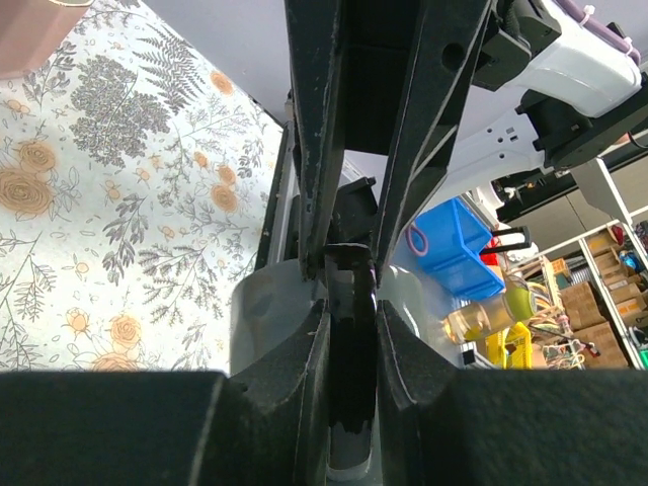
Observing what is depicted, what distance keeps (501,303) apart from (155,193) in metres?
0.664

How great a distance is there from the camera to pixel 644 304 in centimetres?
332.6

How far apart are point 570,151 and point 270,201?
1.272 feet

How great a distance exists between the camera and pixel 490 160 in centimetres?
47.6

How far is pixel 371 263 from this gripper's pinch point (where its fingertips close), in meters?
0.021

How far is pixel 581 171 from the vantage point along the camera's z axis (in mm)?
1044

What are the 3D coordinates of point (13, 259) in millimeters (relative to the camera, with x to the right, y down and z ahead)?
(-234, 13, 350)

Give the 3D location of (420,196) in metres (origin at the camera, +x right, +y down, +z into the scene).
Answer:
(0.041, -0.019, 0.182)

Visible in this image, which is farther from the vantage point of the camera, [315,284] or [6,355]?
[6,355]

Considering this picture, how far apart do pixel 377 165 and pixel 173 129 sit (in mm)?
443

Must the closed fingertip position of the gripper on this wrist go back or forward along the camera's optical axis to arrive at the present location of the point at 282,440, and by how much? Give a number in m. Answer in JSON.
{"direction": "back", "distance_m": 0.098}

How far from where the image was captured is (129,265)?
0.419 metres

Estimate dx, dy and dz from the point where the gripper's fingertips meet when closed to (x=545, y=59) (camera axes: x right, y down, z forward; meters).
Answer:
(0.148, -0.153, 0.151)

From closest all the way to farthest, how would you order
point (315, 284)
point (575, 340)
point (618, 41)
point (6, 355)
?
point (315, 284) < point (6, 355) < point (618, 41) < point (575, 340)

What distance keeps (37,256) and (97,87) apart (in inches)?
8.58

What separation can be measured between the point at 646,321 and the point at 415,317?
13.623ft

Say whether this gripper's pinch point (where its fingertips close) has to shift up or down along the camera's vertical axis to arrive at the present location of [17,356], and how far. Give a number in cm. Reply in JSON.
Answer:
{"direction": "down", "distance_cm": 6.0}

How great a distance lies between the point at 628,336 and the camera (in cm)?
327.8

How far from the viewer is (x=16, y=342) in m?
0.326

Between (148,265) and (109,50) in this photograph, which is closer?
(148,265)

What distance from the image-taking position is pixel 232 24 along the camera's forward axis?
702 mm

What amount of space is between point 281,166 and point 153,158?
0.758 feet

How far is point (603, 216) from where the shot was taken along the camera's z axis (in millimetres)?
3851

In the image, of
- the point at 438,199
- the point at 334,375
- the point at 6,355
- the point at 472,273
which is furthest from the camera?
the point at 472,273

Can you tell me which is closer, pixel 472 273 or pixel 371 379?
pixel 371 379

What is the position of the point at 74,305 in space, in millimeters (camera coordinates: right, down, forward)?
(-200, 50, 367)

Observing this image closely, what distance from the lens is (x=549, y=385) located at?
32 mm
